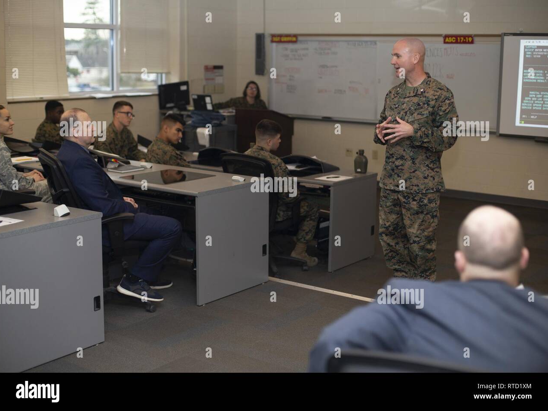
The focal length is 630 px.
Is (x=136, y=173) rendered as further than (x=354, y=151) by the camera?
No

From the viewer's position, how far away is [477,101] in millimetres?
6958

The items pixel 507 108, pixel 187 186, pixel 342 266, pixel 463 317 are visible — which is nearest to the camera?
pixel 463 317

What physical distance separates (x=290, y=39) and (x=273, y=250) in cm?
429

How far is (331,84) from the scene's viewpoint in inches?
318

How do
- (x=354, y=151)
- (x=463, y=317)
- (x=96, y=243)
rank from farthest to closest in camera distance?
(x=354, y=151)
(x=96, y=243)
(x=463, y=317)

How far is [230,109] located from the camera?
27.1ft

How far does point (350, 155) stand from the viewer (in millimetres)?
8102

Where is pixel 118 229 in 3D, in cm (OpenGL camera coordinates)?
(-88, -14, -359)

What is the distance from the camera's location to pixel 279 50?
336 inches

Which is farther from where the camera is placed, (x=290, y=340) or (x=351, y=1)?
(x=351, y=1)

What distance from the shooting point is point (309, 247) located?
211 inches

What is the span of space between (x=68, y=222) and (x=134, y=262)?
1.59 m

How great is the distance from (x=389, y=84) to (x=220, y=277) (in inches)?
172

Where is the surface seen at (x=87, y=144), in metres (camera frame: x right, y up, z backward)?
(-1.08, 0.35, -3.65)

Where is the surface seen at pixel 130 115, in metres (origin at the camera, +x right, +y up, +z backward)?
(-1.28, 0.80, -5.64)

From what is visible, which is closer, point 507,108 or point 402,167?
point 402,167

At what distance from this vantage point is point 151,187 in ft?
13.2

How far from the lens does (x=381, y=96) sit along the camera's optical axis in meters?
7.68

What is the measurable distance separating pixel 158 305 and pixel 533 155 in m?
4.59

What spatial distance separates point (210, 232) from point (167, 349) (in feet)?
2.83

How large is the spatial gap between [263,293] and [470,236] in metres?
2.93

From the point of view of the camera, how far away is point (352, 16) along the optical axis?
25.6 feet
